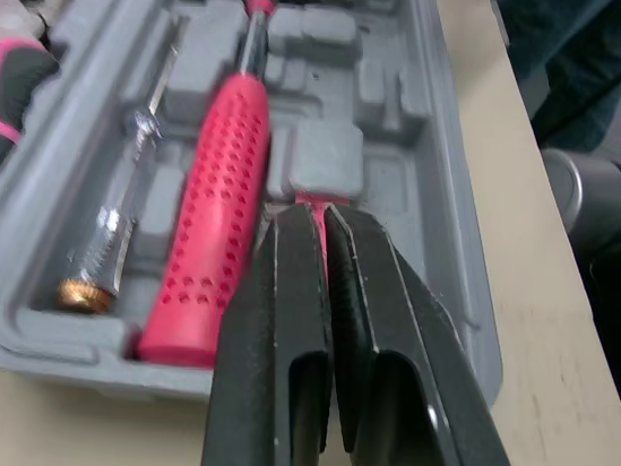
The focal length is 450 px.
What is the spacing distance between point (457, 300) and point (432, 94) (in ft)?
0.27

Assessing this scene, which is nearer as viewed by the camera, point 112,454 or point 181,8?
point 112,454

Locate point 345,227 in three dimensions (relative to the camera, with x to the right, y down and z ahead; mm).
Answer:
(7, -1, 87)

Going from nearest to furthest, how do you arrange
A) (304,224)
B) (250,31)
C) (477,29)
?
1. (304,224)
2. (250,31)
3. (477,29)

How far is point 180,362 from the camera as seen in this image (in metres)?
0.10

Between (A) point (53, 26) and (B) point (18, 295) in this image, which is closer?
(B) point (18, 295)

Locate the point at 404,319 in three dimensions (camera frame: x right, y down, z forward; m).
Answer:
(0.013, 0.012, 0.063)

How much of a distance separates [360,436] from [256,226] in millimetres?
74

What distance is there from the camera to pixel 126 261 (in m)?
0.12

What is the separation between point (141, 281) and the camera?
11.9 centimetres

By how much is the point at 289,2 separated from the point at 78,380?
175 mm

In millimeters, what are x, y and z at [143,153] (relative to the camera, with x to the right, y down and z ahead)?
(-54, -26, 140)

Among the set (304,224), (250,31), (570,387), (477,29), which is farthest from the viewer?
(477,29)

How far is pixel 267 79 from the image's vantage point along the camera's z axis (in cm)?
17.1

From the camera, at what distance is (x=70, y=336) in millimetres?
94

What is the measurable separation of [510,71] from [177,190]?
18.3 centimetres

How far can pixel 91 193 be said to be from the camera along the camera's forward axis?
0.410 ft

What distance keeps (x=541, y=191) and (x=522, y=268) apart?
0.04 metres

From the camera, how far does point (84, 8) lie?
0.16 m

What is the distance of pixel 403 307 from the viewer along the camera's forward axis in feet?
0.21

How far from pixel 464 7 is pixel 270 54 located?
0.15 m

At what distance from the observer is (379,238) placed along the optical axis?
81 mm

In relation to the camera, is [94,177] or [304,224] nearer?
[304,224]
